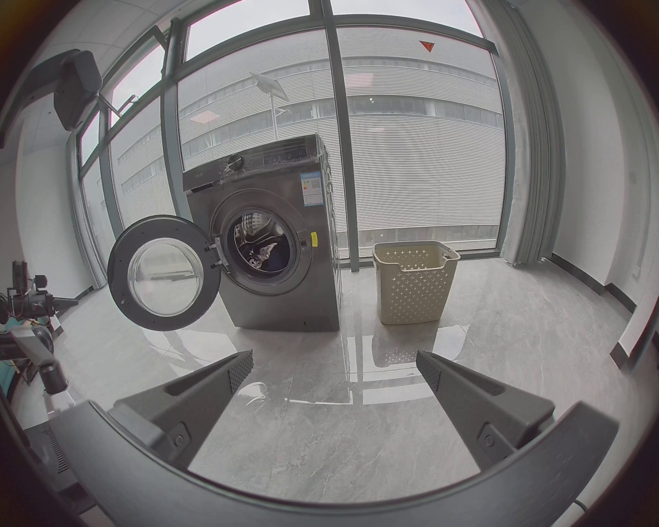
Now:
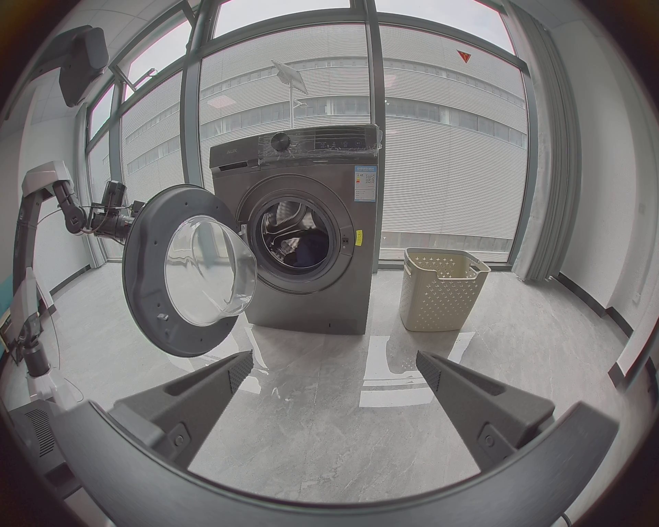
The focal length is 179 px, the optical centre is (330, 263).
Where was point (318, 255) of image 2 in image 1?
[286, 259]
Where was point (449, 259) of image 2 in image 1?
[421, 250]
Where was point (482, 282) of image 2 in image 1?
[453, 270]
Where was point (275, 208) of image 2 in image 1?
[240, 220]
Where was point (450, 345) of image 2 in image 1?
[429, 336]
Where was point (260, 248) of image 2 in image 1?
[234, 258]
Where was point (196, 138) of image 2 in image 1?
[179, 158]
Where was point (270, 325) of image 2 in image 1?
[254, 327]
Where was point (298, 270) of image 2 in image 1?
[270, 274]
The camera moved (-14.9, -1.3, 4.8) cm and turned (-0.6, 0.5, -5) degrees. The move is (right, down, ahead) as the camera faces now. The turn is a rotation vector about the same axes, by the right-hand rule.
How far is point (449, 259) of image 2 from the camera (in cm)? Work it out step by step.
Same point in image 1: (421, 250)
Lens distortion: too large to triangulate
Depth by eye ≈ 84.9 cm
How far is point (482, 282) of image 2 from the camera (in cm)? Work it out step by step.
Same point in image 1: (453, 270)
Lens distortion: too large to triangulate
Depth by eye ≈ 63.3 cm
